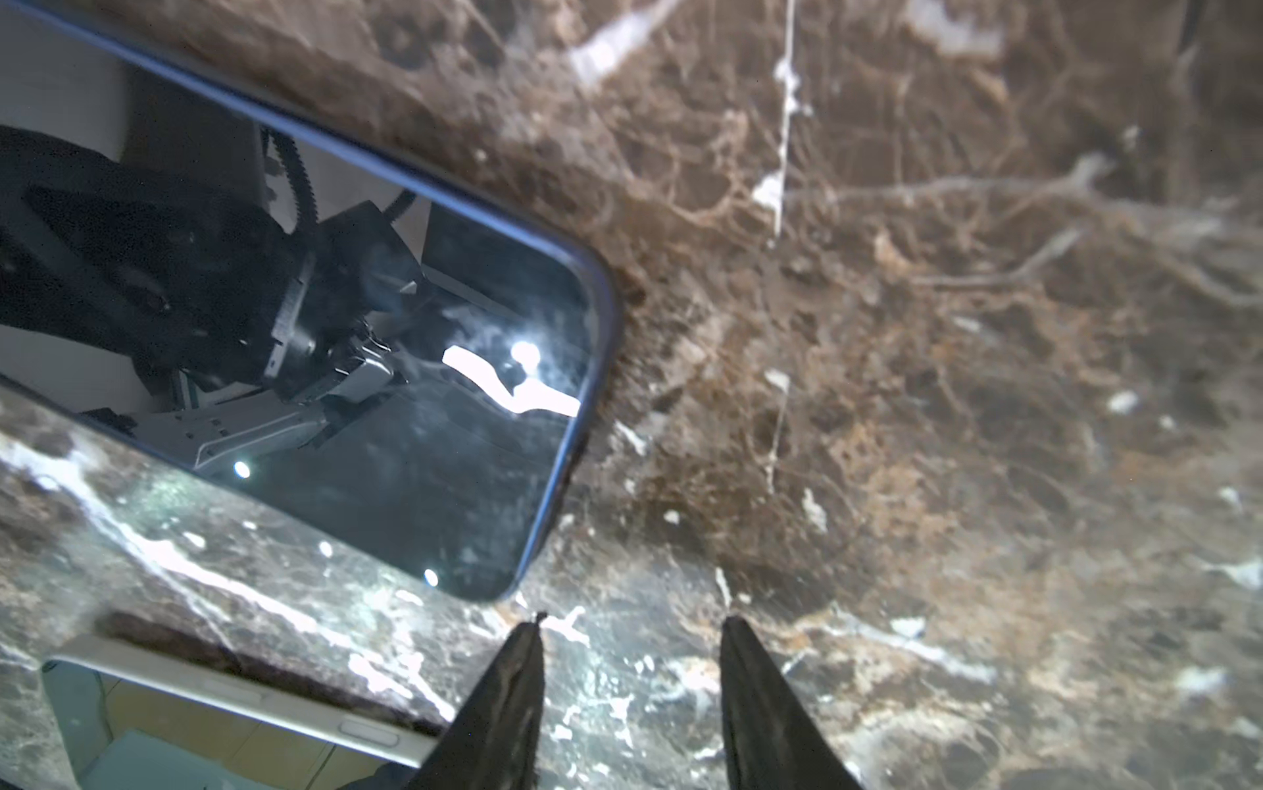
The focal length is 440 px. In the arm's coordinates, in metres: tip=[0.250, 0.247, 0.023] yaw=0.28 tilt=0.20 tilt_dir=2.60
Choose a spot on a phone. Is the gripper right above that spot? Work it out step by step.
Phone: at (283, 308)
Going straight down, the gripper lands at: (633, 598)
Error right in the image ≈ -0.060 m
Error up in the image ≈ 0.066 m
Image right, in the arm's axes = (cos(yaw), sin(yaw)) = (cos(0.28), sin(0.28)) = (0.961, 0.276)
Image up, in the arm's axes = (-sin(yaw), cos(yaw)) = (-0.276, 0.961)
Move = error right × image right + error up × image up = -0.060 × (0.961, 0.276) + 0.066 × (-0.276, 0.961) = (-0.076, 0.047) m
Target = tip + move = (0.250, 0.247) + (-0.076, 0.047) = (0.174, 0.294) m
Distance to move = √((-0.076)² + 0.047²) = 0.089 m
Lined up (within 0.02 m)? 0.089 ≥ 0.02, so no
